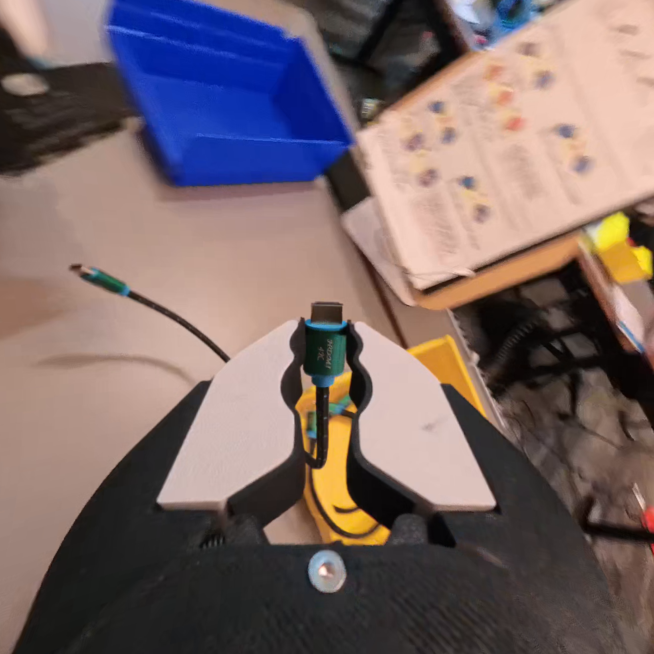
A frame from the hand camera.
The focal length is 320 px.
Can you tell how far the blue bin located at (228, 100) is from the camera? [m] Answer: ~0.573 m.
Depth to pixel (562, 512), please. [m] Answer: ~0.060 m.
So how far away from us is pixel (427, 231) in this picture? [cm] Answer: ~51.0 cm.
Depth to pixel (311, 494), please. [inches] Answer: ~14.6 in.
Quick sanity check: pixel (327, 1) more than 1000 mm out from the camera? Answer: Yes.
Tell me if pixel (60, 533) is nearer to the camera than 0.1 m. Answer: No.
